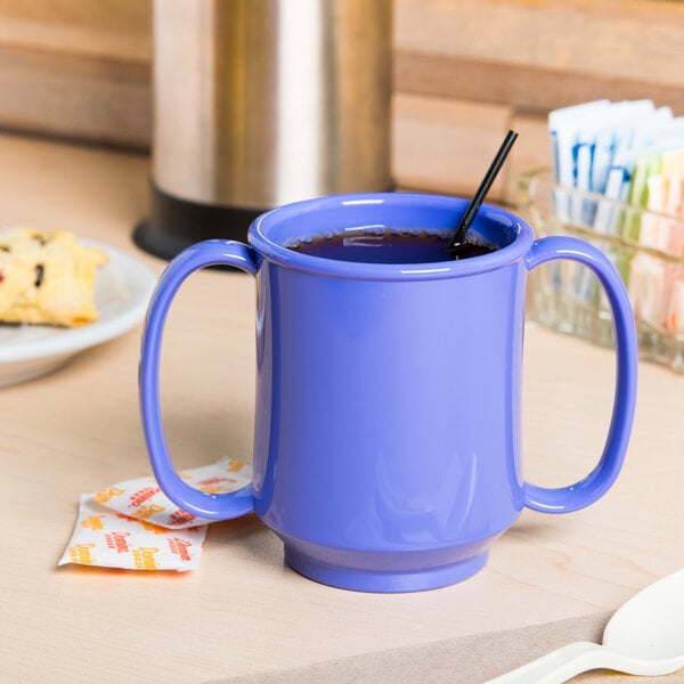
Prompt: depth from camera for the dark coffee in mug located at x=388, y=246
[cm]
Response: Close to 57.1 cm.

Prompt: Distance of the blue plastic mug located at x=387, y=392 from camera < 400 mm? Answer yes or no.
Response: No

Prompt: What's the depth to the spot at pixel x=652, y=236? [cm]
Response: About 71.5 cm from the camera.

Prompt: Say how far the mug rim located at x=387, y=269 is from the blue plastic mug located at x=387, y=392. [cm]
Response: 3.5 cm

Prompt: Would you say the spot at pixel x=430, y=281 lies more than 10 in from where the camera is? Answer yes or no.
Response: Yes

